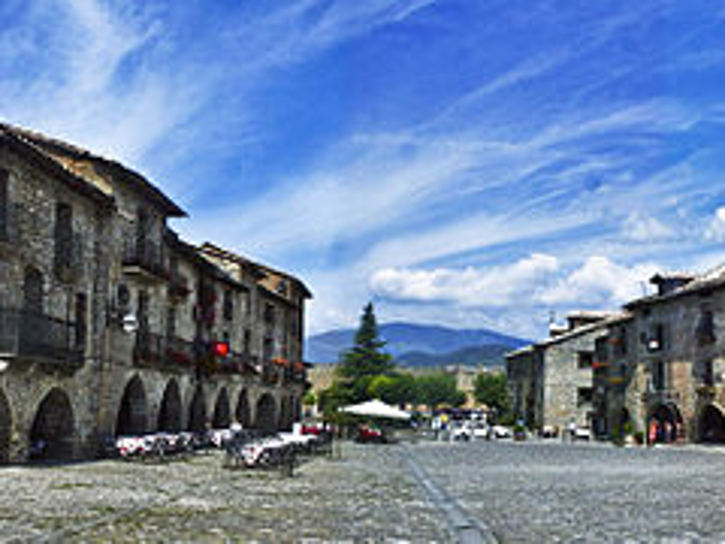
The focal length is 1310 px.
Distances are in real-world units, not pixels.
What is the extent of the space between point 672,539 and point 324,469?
16.4 metres

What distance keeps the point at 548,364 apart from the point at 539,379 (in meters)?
2.09

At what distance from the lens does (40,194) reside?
26.7 m

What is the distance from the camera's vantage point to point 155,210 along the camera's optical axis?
35390mm

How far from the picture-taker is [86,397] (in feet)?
98.0

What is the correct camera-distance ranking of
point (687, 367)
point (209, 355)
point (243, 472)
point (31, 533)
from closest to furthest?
point (31, 533)
point (243, 472)
point (209, 355)
point (687, 367)

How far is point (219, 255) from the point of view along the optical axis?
50.9 metres

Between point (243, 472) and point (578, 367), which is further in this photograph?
point (578, 367)

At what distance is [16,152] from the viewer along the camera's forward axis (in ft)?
81.8

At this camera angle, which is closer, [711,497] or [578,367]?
[711,497]

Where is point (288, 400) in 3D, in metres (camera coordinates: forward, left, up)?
(58.12, 3.34, -5.72)

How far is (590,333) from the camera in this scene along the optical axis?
7661 cm

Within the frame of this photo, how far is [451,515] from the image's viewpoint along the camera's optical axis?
1729 centimetres

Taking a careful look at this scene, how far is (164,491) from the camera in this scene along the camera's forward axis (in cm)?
2023

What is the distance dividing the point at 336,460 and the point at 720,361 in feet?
92.8

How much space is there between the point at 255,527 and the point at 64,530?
220cm

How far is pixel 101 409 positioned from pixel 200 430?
11789 millimetres

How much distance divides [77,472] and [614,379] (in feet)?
158

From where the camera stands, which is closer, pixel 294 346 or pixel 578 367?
pixel 294 346

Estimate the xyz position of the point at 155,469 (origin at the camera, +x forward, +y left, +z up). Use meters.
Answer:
(26.45, 4.24, -4.04)

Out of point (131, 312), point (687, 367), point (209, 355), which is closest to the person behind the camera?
point (131, 312)

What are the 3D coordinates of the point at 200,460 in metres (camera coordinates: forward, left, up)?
(31.32, 3.92, -4.56)

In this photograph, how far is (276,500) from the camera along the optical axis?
1916cm
